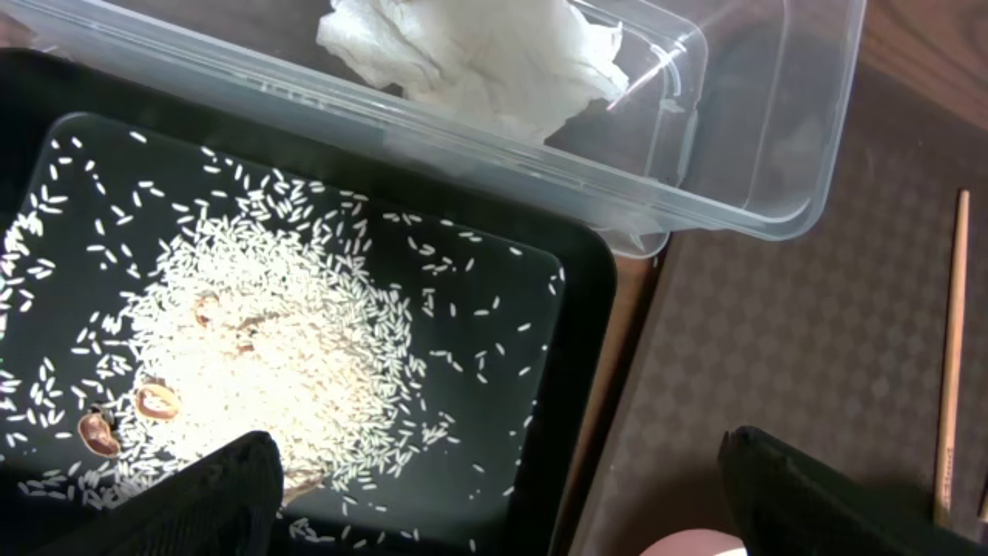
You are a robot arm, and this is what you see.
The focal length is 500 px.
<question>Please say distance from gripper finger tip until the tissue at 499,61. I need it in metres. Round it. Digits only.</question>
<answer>0.19</answer>
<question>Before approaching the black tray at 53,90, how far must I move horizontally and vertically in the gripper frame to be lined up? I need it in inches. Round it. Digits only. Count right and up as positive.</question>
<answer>(-7, 2)</answer>
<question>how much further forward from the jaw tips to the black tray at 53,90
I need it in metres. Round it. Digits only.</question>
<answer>0.15</answer>
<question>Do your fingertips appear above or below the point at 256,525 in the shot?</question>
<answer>above</answer>
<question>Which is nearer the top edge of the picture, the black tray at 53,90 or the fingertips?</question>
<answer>the black tray at 53,90</answer>
